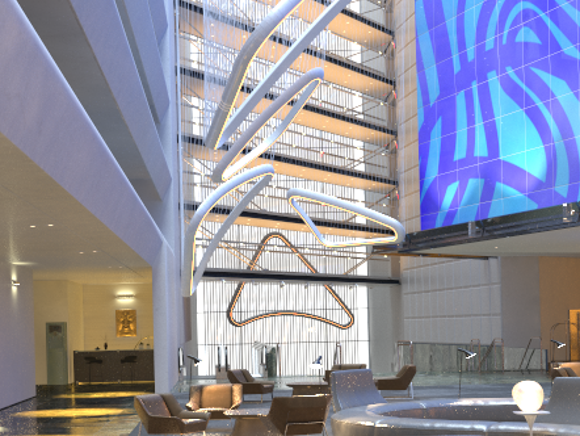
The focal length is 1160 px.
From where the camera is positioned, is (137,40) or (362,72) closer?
(137,40)

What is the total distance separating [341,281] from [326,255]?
1781mm

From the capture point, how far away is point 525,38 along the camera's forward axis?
35.7 metres

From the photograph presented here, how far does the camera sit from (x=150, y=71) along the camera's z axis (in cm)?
3203

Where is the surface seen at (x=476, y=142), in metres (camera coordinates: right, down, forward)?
(6.03, -2.41, 38.23)

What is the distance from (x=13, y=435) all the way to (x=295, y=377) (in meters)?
19.9

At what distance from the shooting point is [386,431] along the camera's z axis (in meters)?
15.7

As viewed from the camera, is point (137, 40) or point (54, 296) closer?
point (137, 40)

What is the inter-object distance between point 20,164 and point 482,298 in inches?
1510

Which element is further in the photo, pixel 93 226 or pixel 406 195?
pixel 406 195

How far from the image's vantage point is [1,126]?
32.4 feet

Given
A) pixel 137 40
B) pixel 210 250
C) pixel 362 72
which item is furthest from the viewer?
pixel 362 72

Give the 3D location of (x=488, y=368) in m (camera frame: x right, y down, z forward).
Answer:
(8.12, 6.15, 47.51)

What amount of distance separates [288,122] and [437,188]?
10.8m

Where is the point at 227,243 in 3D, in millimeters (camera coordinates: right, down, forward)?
(-2517, 1041, 46859)

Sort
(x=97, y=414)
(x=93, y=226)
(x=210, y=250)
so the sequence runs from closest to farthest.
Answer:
1. (x=93, y=226)
2. (x=97, y=414)
3. (x=210, y=250)

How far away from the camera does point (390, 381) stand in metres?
26.4

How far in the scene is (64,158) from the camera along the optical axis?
43.2 ft

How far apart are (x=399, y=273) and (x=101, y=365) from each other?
28.7 meters

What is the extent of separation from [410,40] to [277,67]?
31.1 m

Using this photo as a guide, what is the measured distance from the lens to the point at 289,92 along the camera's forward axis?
3002 centimetres

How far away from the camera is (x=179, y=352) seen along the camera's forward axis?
3878cm

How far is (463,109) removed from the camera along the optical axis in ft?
128
